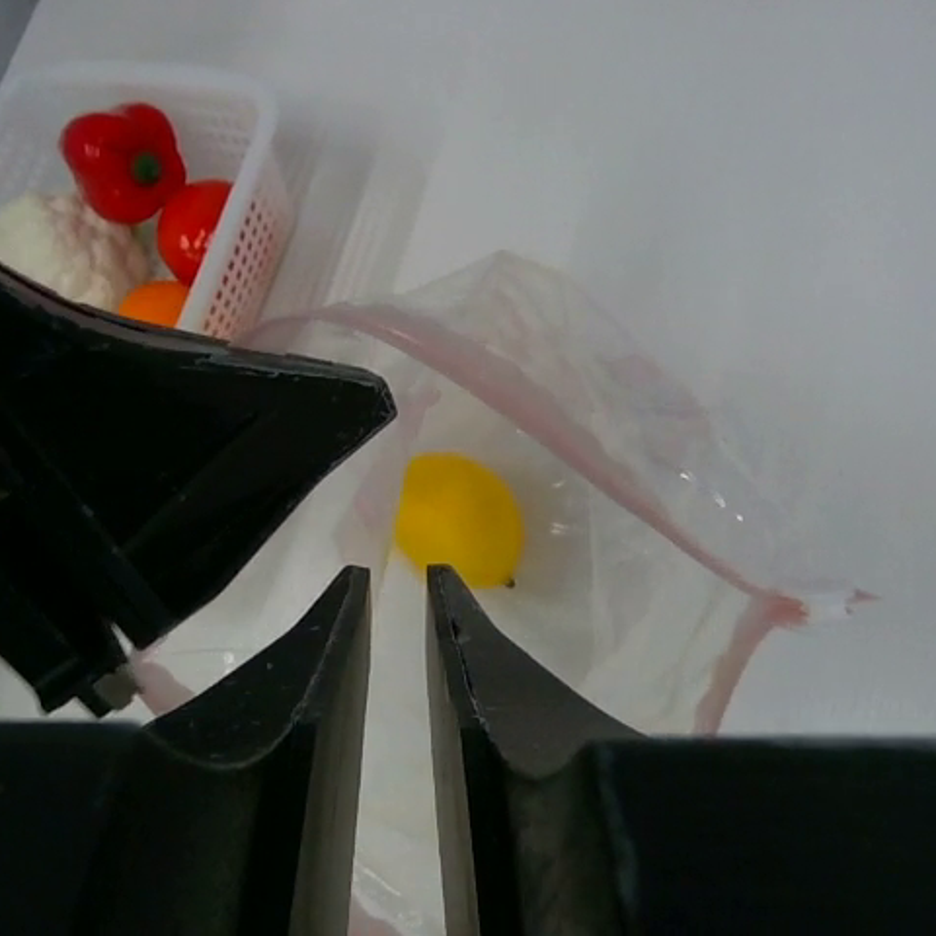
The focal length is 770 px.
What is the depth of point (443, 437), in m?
0.479
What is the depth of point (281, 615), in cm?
49.1
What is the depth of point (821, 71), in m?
0.457
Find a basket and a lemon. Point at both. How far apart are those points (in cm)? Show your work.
Basket: at (223, 116), depth ≈ 50.1 cm
Lemon: at (461, 517), depth ≈ 41.2 cm
Gap across the image ≈ 30.1 cm
Depth gap = 50.1 - 41.2 = 8.9 cm
Total distance = √(gap across the image² + depth gap²) = √(30.1² + 8.9²) = 31.4 cm
